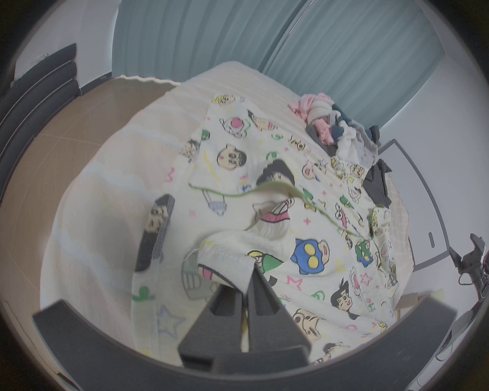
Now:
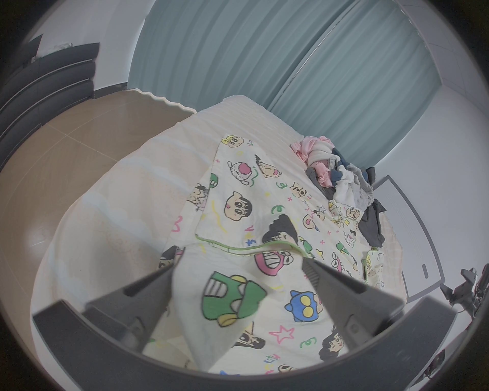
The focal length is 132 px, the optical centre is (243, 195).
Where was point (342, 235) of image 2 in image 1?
[346, 190]
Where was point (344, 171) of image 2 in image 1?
[346, 127]
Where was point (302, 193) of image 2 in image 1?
[301, 146]
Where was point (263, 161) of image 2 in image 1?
[256, 115]
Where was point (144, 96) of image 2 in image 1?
[131, 81]
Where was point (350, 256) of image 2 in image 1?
[355, 212]
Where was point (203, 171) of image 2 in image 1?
[194, 128]
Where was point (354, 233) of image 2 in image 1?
[358, 190]
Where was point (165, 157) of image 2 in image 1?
[155, 121]
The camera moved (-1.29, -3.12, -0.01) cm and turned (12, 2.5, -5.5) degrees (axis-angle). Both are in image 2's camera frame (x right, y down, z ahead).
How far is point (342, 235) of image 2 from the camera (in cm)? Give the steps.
Same point in image 1: (346, 190)
Lens distortion: too large to triangulate
Estimated depth ≈ 27.1 cm
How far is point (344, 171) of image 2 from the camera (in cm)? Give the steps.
Same point in image 1: (346, 127)
Lens distortion: too large to triangulate
Estimated depth ≈ 37.0 cm
